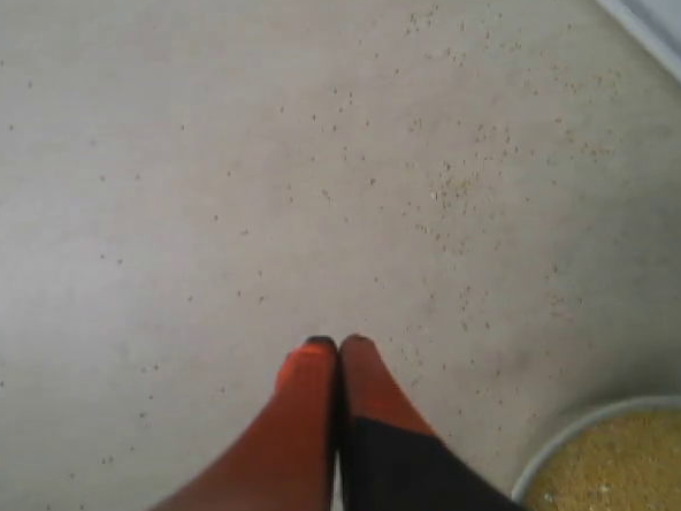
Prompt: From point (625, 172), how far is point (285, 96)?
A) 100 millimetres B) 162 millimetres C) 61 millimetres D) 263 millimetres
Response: B

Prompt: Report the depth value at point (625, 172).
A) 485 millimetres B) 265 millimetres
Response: B

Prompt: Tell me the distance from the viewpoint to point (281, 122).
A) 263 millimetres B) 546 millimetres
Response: A

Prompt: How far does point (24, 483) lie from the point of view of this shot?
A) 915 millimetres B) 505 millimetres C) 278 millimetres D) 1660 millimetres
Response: C

